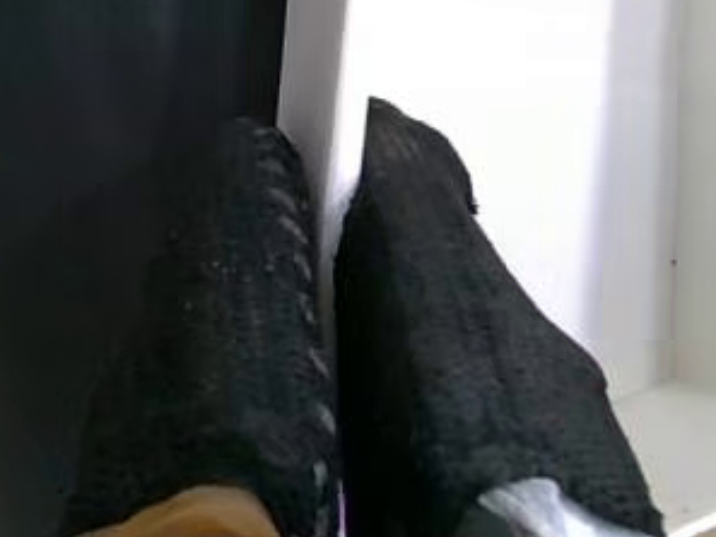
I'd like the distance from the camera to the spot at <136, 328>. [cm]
6.6 centimetres
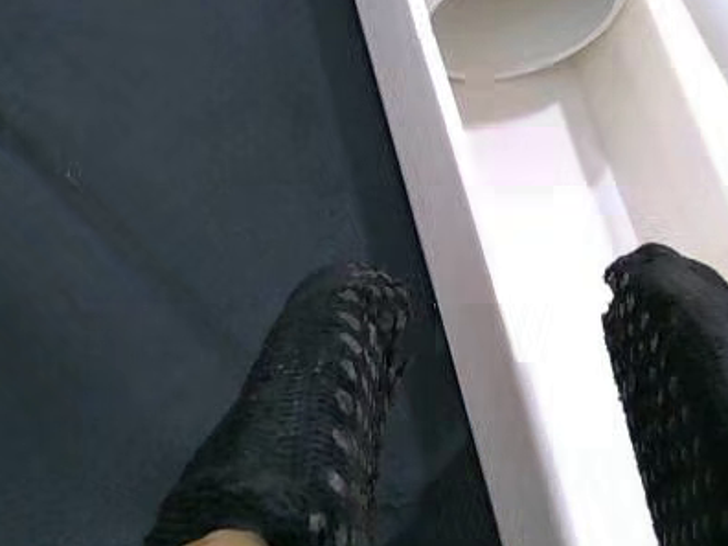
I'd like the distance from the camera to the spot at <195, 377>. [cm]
15.2 centimetres
